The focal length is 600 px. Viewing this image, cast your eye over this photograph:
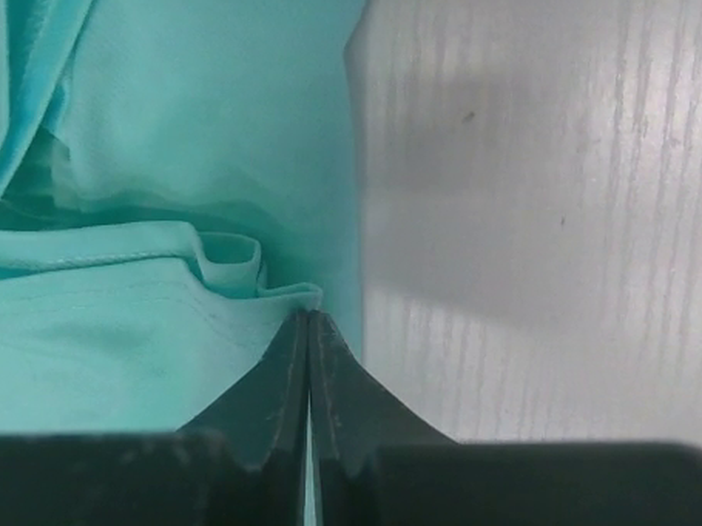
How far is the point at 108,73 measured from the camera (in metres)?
0.163

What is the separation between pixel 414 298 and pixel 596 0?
93mm

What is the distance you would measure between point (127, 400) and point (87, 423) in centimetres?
2.6

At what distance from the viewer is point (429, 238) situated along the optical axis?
17.2 cm

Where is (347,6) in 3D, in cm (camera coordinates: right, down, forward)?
(-0.1, -6.7, 14.9)

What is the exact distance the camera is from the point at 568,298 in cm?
16.9

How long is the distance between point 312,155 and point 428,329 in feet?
0.210

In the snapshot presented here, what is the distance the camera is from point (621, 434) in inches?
7.06

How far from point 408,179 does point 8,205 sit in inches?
5.13

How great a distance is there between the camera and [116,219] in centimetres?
18.2

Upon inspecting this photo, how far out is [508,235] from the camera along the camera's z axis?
167 millimetres

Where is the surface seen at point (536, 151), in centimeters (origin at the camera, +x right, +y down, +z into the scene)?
(5.0, -3.0, 15.9)

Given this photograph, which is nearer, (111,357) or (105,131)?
(105,131)

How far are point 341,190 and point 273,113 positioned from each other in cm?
2.9

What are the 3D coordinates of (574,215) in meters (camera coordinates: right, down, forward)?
(0.062, -0.013, 0.162)

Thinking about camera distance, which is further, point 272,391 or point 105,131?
point 105,131

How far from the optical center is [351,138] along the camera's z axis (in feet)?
0.535

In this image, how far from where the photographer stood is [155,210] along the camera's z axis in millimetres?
179

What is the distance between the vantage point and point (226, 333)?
7.24 inches

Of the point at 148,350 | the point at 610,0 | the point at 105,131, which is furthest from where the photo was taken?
the point at 148,350

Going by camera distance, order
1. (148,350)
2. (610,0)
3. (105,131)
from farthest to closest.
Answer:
(148,350) > (105,131) > (610,0)

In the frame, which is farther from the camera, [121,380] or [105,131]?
[121,380]

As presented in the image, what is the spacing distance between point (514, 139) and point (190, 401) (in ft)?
0.448
